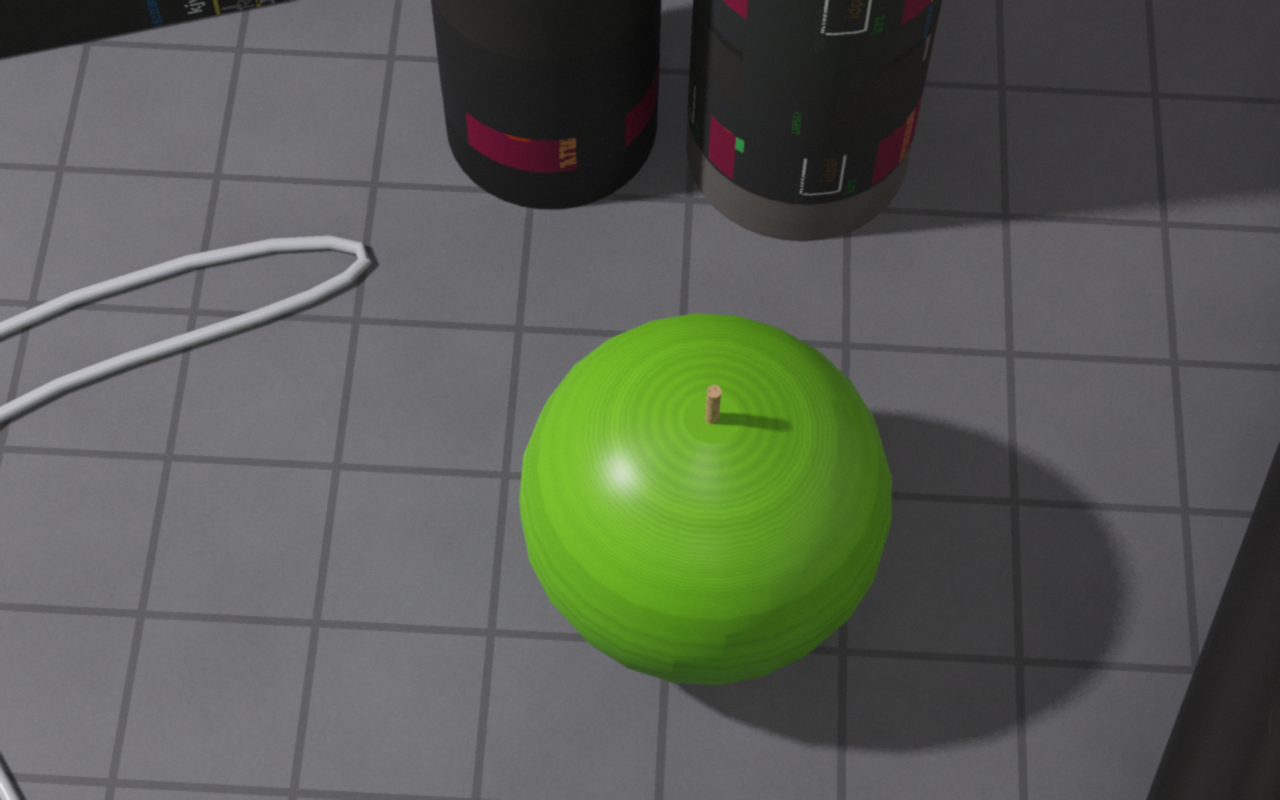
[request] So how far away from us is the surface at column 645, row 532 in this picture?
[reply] Roughly 15.3 inches from the viewpoint.
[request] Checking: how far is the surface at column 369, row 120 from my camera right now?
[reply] Depth: 19.8 inches.
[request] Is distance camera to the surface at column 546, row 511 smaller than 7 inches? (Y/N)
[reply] N.
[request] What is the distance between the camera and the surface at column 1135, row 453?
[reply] Approximately 18.3 inches.
